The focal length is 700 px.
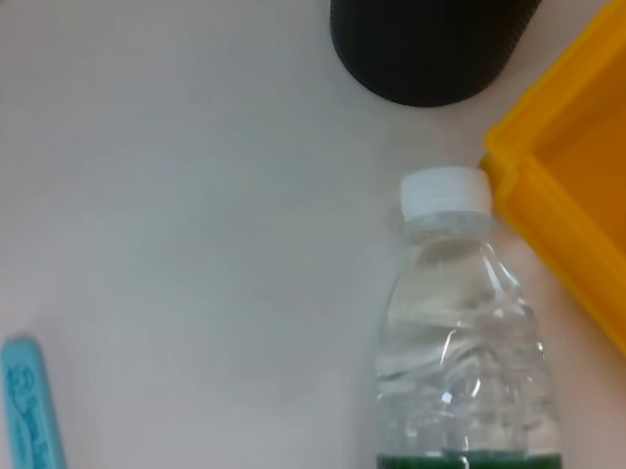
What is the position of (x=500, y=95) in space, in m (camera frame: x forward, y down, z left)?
(0.296, -0.058, -0.078)

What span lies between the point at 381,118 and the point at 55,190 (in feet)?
0.441

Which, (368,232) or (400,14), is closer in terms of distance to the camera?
(400,14)

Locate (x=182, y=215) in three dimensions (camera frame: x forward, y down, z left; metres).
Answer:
(0.282, -0.008, 0.052)

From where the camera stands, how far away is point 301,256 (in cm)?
27.8

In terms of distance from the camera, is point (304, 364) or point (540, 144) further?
point (304, 364)

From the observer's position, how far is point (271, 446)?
261 mm

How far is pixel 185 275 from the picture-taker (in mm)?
276

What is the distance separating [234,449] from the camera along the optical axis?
0.261 meters

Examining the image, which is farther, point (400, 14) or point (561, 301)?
point (561, 301)

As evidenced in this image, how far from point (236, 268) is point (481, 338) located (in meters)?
0.097

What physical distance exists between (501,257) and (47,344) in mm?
178

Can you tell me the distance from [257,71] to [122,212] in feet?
0.265

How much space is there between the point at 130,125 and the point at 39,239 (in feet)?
0.190

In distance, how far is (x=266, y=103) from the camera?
0.293 m

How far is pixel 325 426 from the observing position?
0.864ft

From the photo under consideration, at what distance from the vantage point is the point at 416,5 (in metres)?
0.227

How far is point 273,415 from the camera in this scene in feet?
0.866

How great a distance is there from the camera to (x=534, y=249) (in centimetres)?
25.3

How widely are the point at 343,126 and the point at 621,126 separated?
0.113 m

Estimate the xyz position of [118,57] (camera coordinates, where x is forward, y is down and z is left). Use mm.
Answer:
(298, -74, 81)
